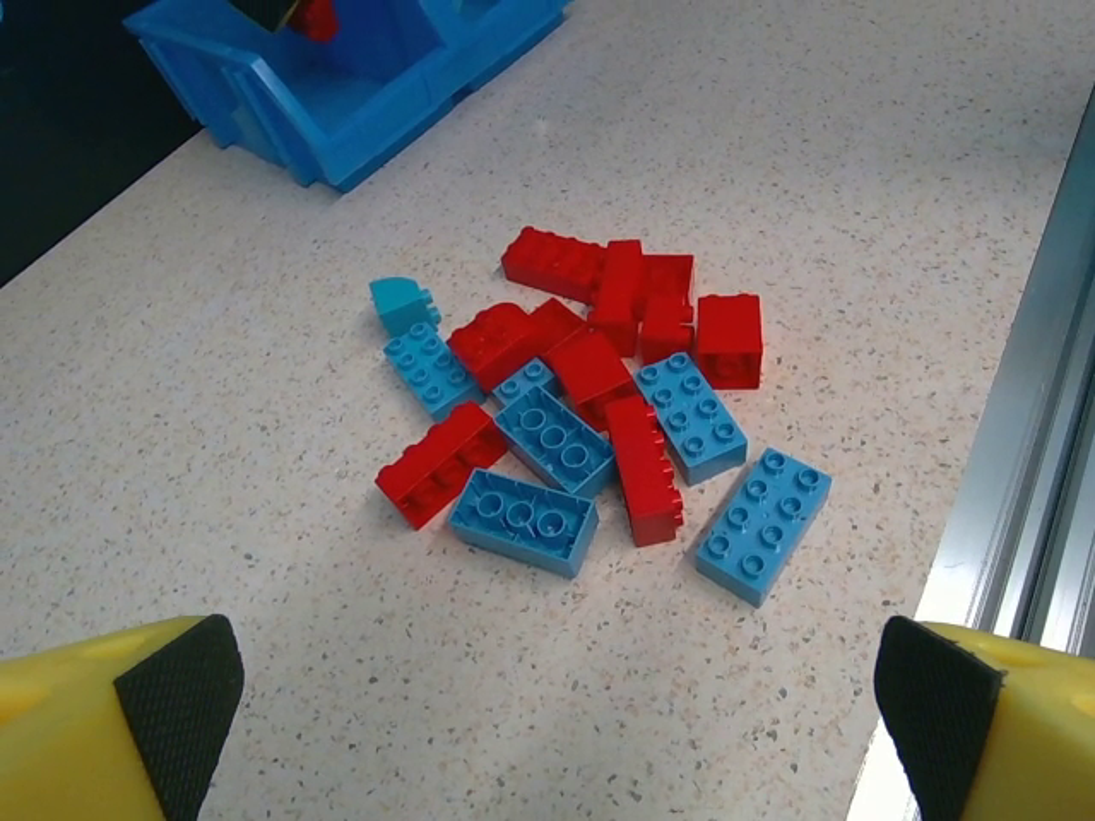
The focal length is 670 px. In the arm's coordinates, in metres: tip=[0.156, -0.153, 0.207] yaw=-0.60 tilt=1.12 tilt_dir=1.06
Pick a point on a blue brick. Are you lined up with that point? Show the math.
Blue brick: pixel (765, 520)
Spot straight below the gripper: (656, 809)
Error right in the picture ≈ 0.057 m
Error up in the picture ≈ 0.106 m
Picture right, in the arm's axes = (cos(yaw), sin(yaw)) = (cos(-0.60), sin(-0.60)) = (0.825, -0.565)
Picture up, in the arm's axes = (-sin(yaw), cos(yaw)) = (0.565, 0.825)
Move = error right × picture right + error up × picture up = 0.057 × (0.825, -0.565) + 0.106 × (0.565, 0.825) = (0.107, 0.055) m
New position = tip + move = (0.156, -0.153) + (0.107, 0.055) = (0.263, -0.098) m
Length of the move = √(0.107² + 0.055²) = 0.120 m
Lined up (within 0.02 m)? 0.120 ≥ 0.02, so no
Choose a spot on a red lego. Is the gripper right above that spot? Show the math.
Red lego: pixel (423, 479)
Spot straight below the gripper: (656, 809)
Error right in the picture ≈ -0.098 m
Error up in the picture ≈ 0.136 m
Picture right, in the arm's axes = (cos(yaw), sin(yaw)) = (cos(-0.60), sin(-0.60)) = (0.825, -0.565)
Picture up, in the arm's axes = (-sin(yaw), cos(yaw)) = (0.565, 0.825)
Move = error right × picture right + error up × picture up = -0.098 × (0.825, -0.565) + 0.136 × (0.565, 0.825) = (-0.004, 0.168) m
New position = tip + move = (0.156, -0.153) + (-0.004, 0.168) = (0.152, 0.015) m
Length of the move = √((-0.004)² + 0.168²) = 0.168 m
Lined up (within 0.02 m)? 0.168 ≥ 0.02, so no
